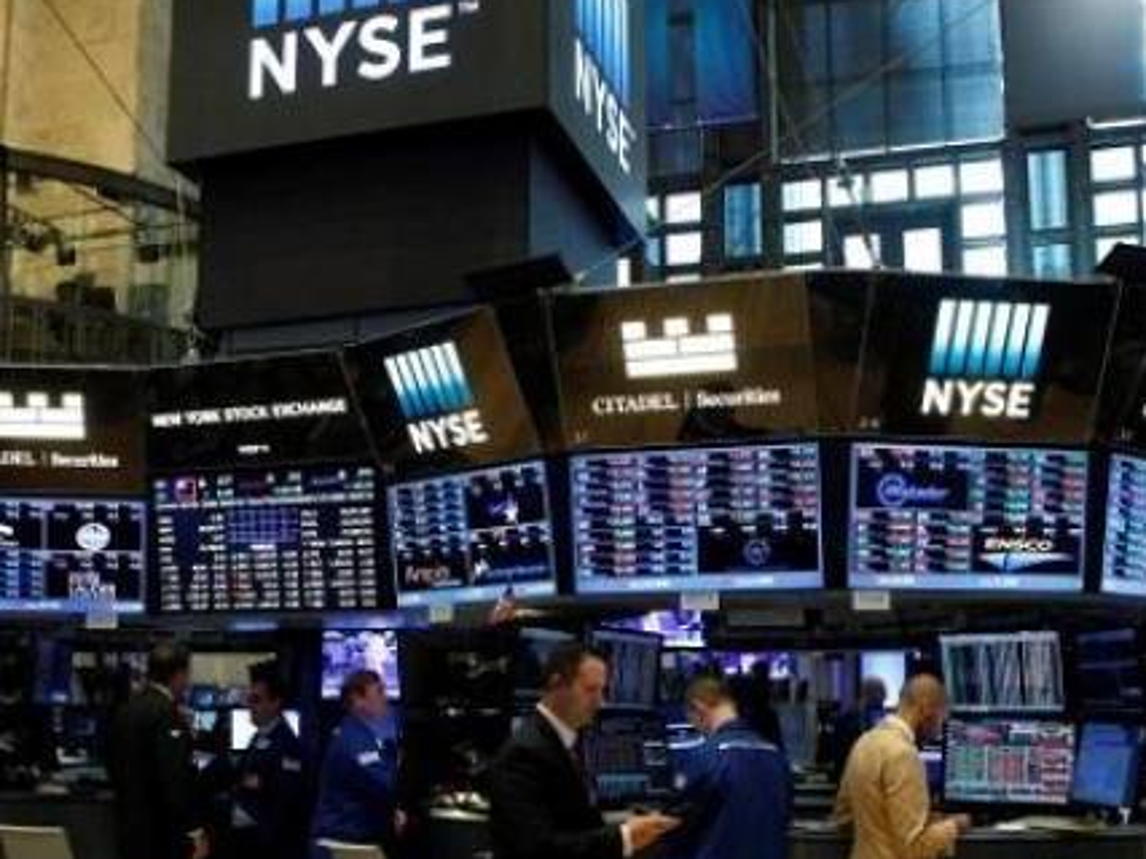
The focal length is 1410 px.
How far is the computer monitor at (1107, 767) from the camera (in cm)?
526.2
